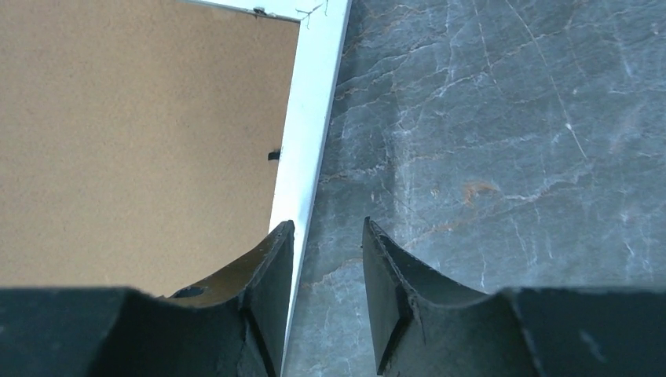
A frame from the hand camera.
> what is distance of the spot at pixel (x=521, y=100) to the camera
I'd say 7 inches.
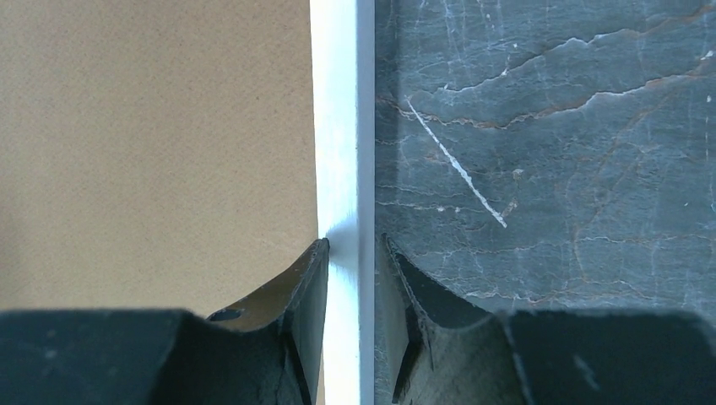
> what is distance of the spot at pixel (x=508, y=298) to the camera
I'd say 6 inches.
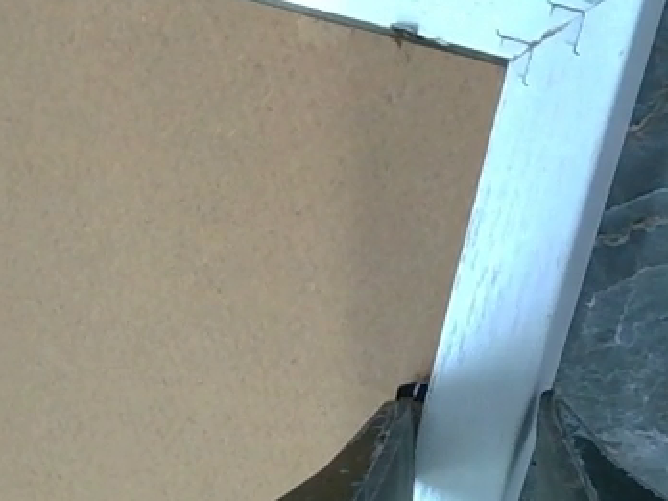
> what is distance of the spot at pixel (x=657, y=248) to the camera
I'd say 6 inches.
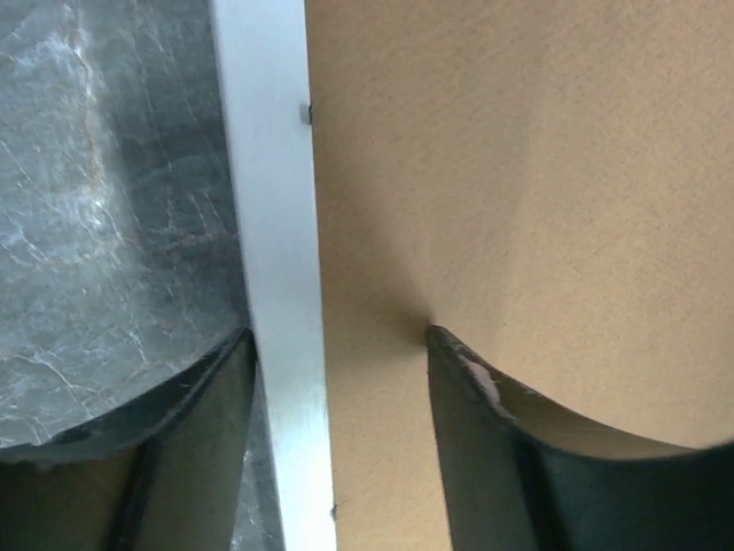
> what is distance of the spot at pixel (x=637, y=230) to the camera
I'd say 6 inches.
